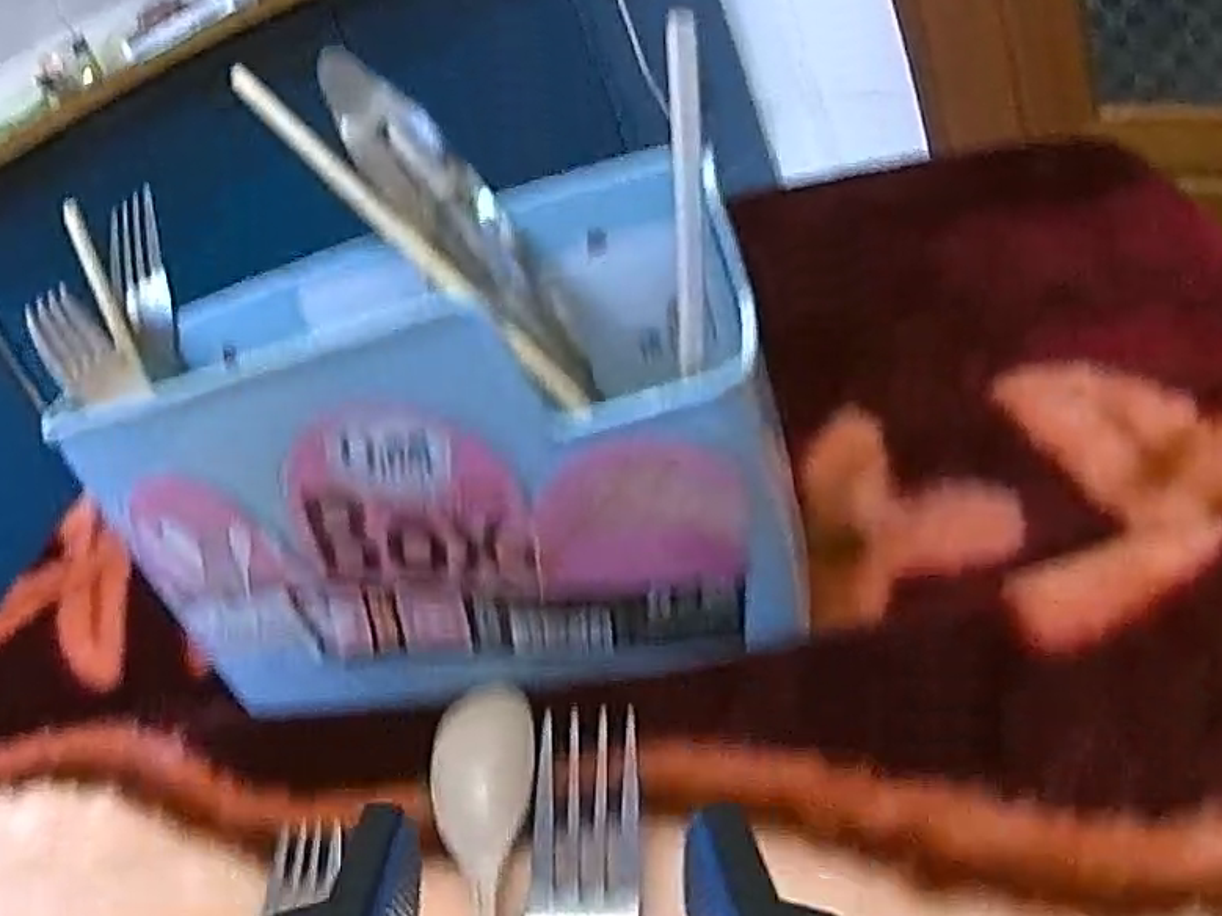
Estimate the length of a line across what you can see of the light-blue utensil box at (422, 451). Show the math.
True size ≈ 12.9 cm
Edges: (363, 237), (485, 680)
Size in pixels = sqrt((485 - 363)^2 + (680 - 237)^2) = 459 px
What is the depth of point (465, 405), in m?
0.207
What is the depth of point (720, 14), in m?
1.344
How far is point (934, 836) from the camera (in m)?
0.183
